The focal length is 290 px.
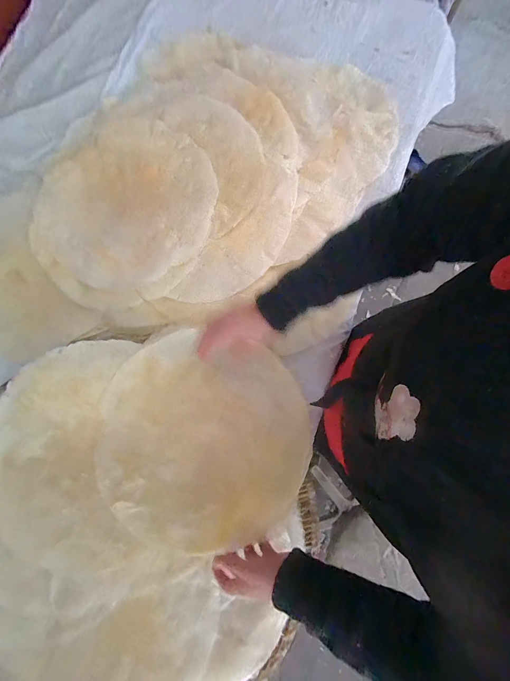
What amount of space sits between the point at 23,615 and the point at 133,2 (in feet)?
4.315

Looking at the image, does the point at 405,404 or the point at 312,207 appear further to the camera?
the point at 312,207

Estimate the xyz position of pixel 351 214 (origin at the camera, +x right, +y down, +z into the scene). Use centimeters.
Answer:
(20.4, -26.6, 62.2)

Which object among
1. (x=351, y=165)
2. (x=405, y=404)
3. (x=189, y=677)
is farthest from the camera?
(x=351, y=165)

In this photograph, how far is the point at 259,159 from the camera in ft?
2.003

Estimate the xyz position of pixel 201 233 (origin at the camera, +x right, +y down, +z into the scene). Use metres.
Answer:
(-0.104, -0.208, 0.575)

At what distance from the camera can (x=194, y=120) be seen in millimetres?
622

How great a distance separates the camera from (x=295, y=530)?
1.664 feet

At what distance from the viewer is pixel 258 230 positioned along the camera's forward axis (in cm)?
58.9

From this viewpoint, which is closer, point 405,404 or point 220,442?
point 405,404

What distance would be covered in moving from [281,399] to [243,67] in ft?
2.502

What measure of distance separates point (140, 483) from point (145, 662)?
0.266 meters

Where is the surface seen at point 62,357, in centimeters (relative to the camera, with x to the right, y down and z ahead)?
(-34.3, 3.0, 52.4)

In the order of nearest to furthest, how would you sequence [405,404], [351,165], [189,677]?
1. [405,404]
2. [189,677]
3. [351,165]

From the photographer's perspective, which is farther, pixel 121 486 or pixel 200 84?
pixel 200 84

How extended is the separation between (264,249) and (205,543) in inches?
20.99

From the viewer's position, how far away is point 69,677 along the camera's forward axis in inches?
17.88

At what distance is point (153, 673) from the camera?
0.460 m

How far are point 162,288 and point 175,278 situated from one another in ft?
0.099

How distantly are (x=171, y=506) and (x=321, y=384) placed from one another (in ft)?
1.119

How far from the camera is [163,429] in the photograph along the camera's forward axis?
52.3 cm

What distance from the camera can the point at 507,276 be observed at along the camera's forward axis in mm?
172

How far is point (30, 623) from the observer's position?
1.505ft
